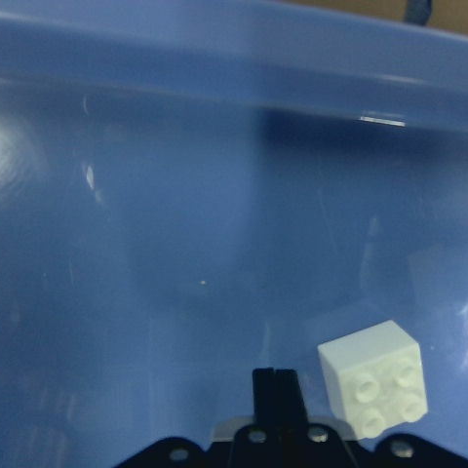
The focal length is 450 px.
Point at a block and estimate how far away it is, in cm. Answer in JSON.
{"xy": [373, 365], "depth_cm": 16.1}
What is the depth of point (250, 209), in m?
0.153
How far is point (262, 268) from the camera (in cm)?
16.1
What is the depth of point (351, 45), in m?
0.115
